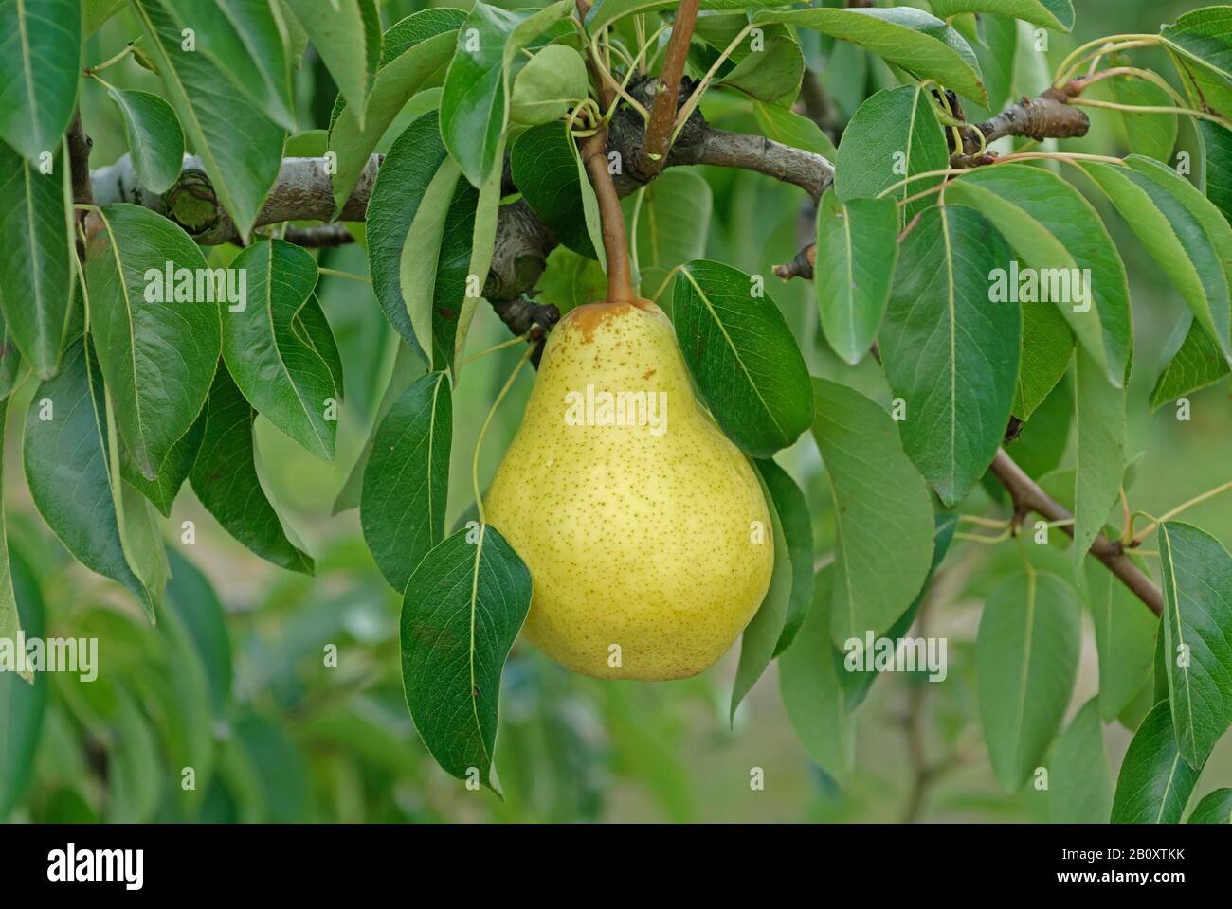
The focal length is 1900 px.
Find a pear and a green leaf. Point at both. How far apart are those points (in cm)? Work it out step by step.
Pear: pixel (629, 504), depth ≈ 49.9 cm
Green leaf: pixel (950, 348), depth ≈ 47.3 cm
Difference in the image plane ≈ 8.9 cm
Depth difference = 49.9 - 47.3 = 2.6 cm
Straight-line distance = sqrt(difference in the image plane^2 + depth difference^2) = sqrt(8.9^2 + 2.6^2) = 9.3 cm
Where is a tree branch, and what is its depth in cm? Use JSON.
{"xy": [1059, 514], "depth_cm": 62.8}
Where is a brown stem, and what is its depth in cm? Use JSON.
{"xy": [610, 218], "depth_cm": 51.2}
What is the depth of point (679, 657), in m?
0.510
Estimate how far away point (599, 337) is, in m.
0.526
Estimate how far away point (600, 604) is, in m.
0.495
